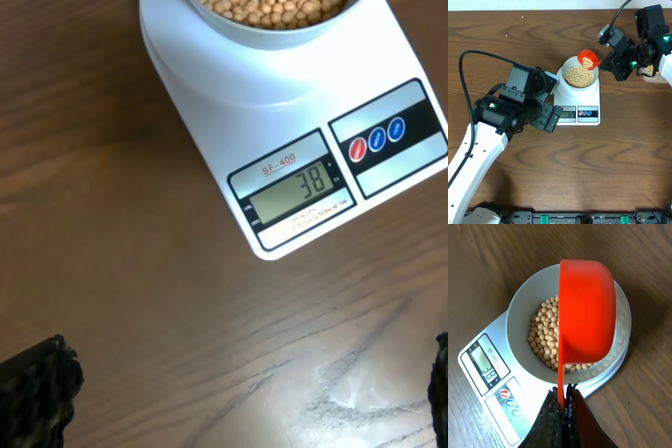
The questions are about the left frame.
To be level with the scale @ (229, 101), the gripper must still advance 17.2cm.
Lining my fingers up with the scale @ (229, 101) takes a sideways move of 1.6cm to the left.
